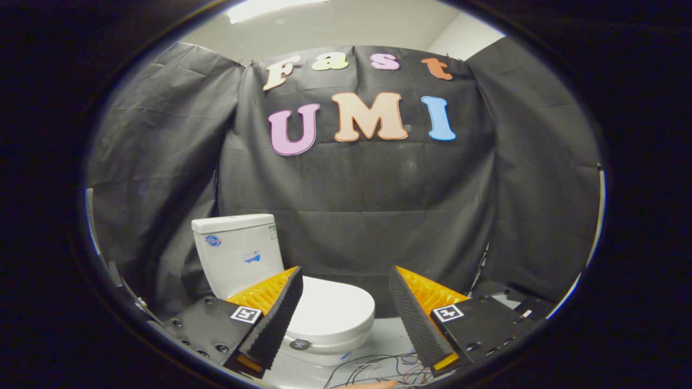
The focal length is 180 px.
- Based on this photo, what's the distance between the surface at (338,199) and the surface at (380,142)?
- That's roughly 35.9 cm.
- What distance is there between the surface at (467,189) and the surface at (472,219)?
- My estimate is 17.5 cm.
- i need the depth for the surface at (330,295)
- Maybe 48.6 cm.
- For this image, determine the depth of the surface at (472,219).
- Looks like 71.9 cm.
